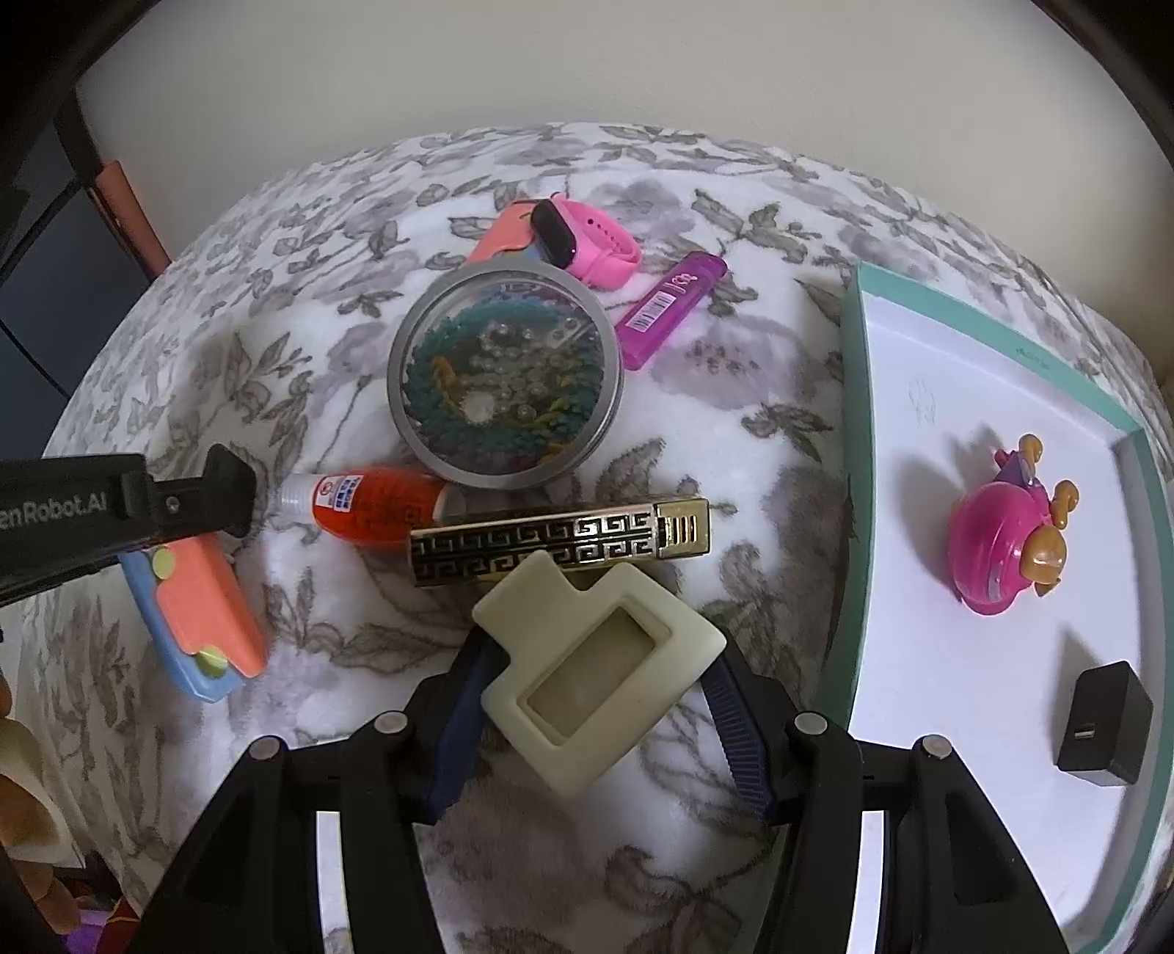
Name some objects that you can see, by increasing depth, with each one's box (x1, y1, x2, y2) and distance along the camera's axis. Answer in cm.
1. gold black lighter: [409, 497, 710, 586]; 11.0 cm
2. round clear container: [387, 255, 621, 489]; 12.2 cm
3. orange glue bottle: [280, 467, 459, 548]; 12.9 cm
4. pink wristwatch: [550, 194, 641, 291]; 16.1 cm
5. purple rectangular tube: [616, 252, 728, 371]; 16.2 cm

